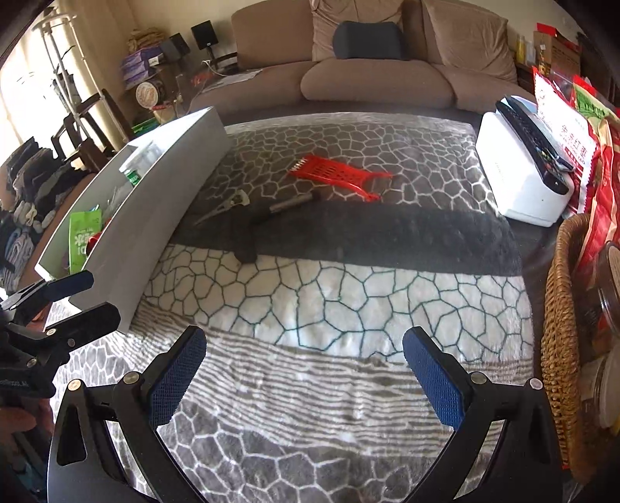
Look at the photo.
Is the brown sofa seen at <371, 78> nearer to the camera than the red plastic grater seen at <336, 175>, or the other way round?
the red plastic grater

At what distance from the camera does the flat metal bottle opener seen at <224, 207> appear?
around 33.7 cm

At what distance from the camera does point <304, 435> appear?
around 15.7 cm

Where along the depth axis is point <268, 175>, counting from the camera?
around 36.2 cm

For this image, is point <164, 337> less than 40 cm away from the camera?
yes

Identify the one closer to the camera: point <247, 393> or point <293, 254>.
point <247, 393>

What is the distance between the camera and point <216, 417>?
around 17.4 cm

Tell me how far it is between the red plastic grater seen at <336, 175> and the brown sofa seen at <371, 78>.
around 74.1 cm

